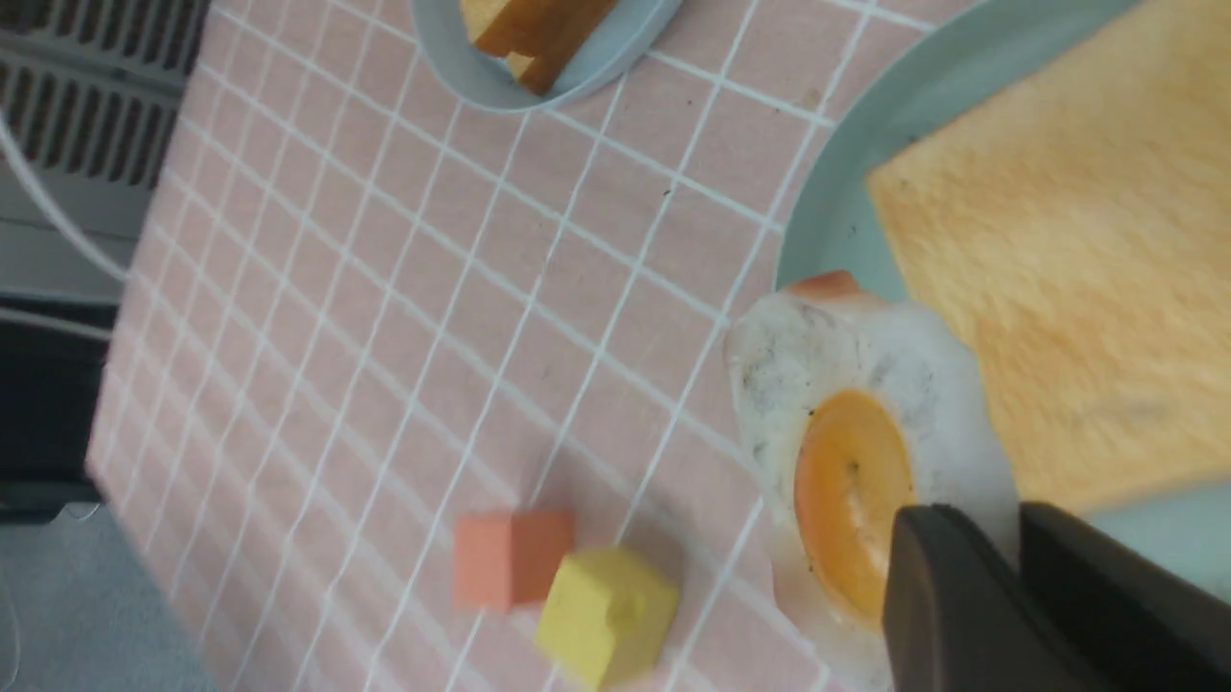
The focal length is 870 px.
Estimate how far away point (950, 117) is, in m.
0.282
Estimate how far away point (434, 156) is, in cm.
46.6
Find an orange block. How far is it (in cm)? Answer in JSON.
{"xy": [511, 544], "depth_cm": 34.8}
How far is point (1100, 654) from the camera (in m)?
0.083
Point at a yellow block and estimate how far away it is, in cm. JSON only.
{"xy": [613, 599], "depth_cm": 31.6}
